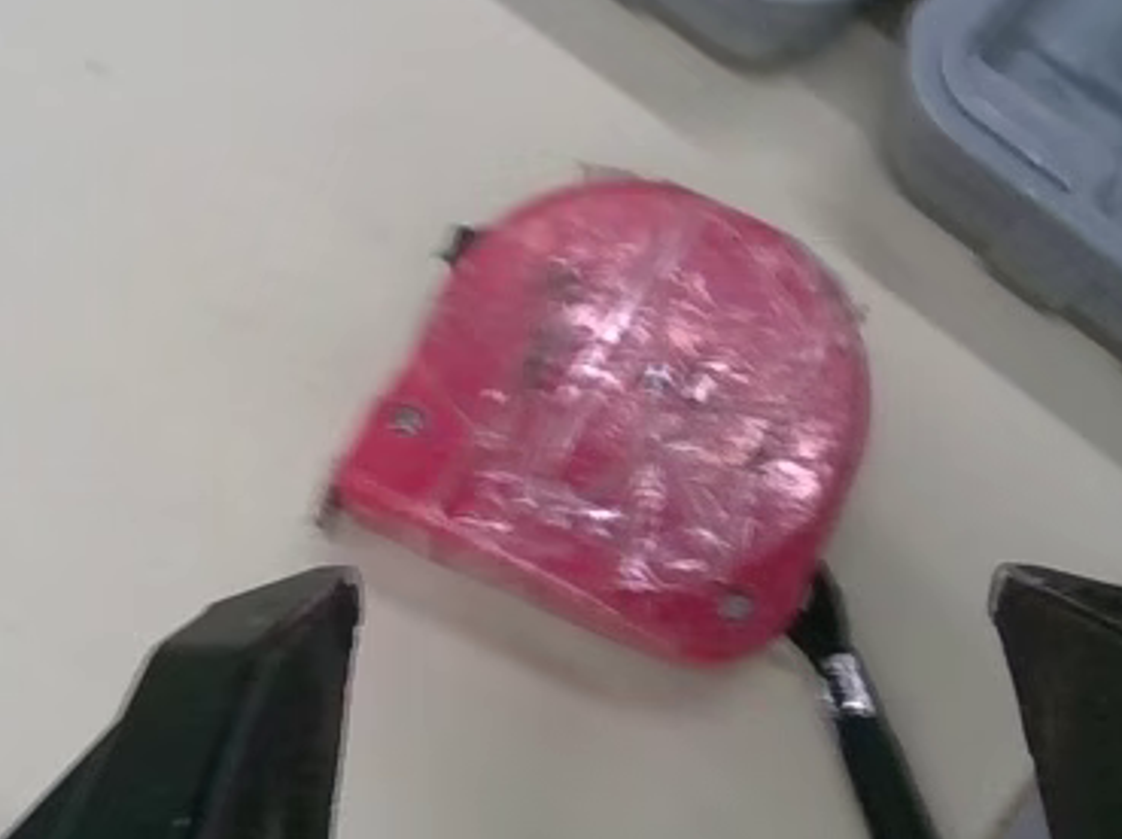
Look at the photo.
the tape measure near 621,408 aperture needed:
2.2 inches
camera depth of the tape measure near 621,408:
5.7 inches
